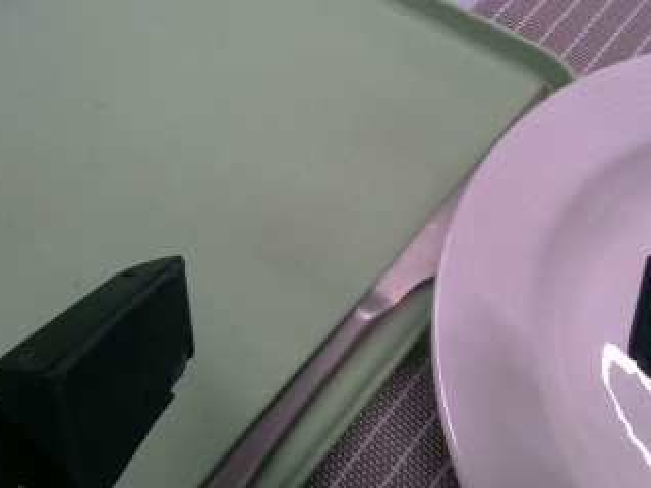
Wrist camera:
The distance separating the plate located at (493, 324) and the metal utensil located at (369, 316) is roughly 5 cm.
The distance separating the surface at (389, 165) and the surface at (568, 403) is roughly 11 cm.
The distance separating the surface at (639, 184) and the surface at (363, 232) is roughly 10 cm.
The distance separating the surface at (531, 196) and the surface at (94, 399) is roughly 13 cm.
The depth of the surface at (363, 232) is 18 cm.
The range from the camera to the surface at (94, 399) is 6 cm.
